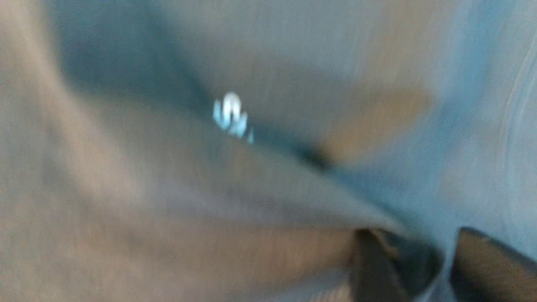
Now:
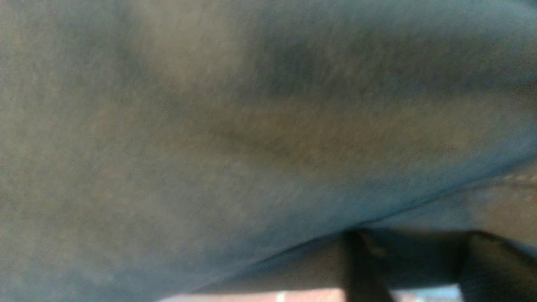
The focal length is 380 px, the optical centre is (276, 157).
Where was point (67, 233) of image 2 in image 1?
out of view
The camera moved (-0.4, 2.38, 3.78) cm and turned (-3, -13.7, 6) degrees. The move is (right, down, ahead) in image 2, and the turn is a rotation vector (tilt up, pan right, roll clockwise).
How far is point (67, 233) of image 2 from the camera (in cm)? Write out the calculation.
Same point in image 1: out of view, so can't triangulate
Estimated depth ≈ 11.8 cm
